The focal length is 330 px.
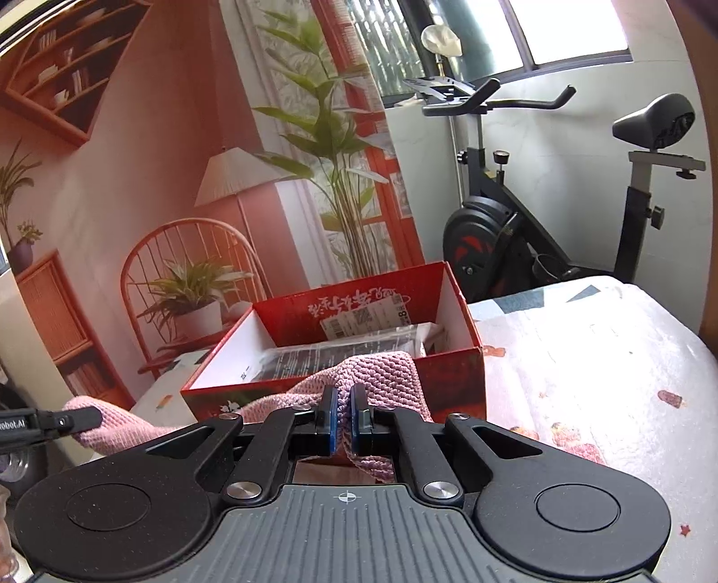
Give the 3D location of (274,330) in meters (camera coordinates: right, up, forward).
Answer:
(-0.116, -0.026, 0.568)

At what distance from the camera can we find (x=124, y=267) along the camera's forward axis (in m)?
0.827

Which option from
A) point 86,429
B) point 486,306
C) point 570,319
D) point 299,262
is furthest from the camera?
point 299,262

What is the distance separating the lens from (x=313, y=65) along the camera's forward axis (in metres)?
0.821

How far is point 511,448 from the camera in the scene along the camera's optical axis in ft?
0.241

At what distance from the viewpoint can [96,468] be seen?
54 millimetres

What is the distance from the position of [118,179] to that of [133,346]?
20.05 inches

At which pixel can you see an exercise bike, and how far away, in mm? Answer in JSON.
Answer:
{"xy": [516, 233], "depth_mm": 1001}

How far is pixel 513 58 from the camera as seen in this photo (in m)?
1.032

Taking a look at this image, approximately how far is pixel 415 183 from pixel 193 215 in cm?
96.6

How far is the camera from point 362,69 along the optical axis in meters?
0.872

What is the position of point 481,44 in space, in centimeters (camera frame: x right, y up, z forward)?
(67.9, 132.8, 114.5)

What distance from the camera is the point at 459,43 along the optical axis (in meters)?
1.141

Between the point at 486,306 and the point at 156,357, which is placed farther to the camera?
the point at 156,357

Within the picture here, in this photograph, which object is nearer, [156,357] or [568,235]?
[156,357]

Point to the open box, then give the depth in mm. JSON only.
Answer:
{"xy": [453, 359], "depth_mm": 270}

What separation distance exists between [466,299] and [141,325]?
49.26 inches

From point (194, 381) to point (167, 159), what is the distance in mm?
739

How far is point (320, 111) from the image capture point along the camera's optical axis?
0.881 m
